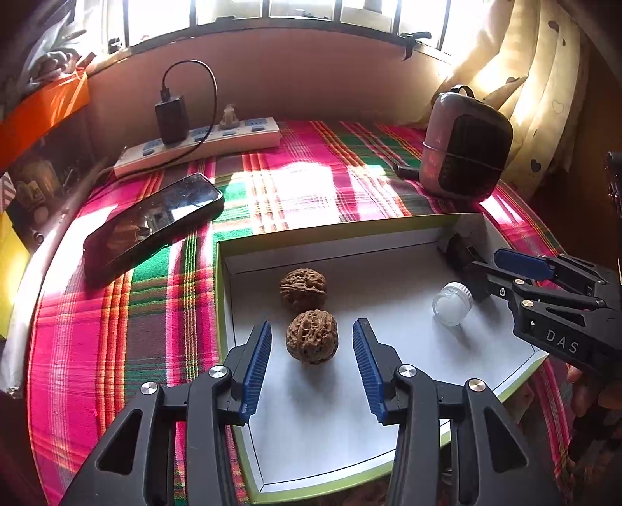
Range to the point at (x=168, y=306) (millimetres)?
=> 151 mm, roughly.
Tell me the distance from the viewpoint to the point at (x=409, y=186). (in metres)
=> About 0.265 m.
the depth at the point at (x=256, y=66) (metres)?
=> About 0.327 m.
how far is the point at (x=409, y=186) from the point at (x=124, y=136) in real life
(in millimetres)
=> It's about 538 mm.
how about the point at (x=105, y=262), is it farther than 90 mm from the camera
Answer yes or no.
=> yes
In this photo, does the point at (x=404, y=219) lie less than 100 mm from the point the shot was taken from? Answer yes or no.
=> no
